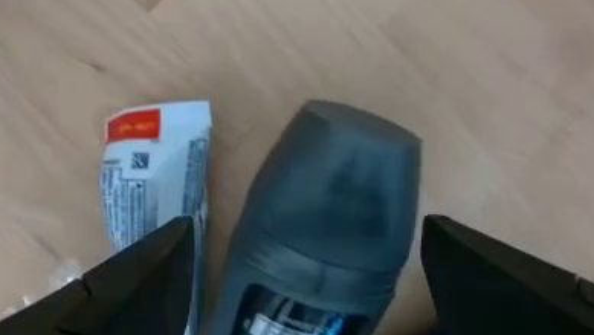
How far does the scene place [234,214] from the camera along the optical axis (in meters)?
0.15

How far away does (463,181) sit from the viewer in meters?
0.15

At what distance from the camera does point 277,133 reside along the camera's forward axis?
0.484 ft

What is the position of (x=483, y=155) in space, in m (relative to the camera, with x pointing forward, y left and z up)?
(0.150, -0.055, 0.004)

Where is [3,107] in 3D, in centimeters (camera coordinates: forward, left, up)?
(14.3, 9.0, 1.8)

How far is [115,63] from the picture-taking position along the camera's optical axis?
14.1 centimetres

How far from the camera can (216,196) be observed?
15.1 cm

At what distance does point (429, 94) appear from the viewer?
14.6cm

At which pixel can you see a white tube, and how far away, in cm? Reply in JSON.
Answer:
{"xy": [142, 204], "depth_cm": 13.4}

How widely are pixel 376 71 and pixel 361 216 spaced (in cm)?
5.0

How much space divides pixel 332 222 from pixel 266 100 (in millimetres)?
48

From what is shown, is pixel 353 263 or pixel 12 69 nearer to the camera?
pixel 353 263

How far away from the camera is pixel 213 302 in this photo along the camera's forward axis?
0.16 metres

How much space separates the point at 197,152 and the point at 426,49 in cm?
7.2

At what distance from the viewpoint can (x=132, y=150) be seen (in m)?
0.14

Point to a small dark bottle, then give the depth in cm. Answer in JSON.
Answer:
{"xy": [321, 262], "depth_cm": 11.5}

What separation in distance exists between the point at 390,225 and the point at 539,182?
0.06 m

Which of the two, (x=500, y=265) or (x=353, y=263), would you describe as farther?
(x=353, y=263)

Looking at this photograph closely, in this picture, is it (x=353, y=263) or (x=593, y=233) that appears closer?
(x=353, y=263)
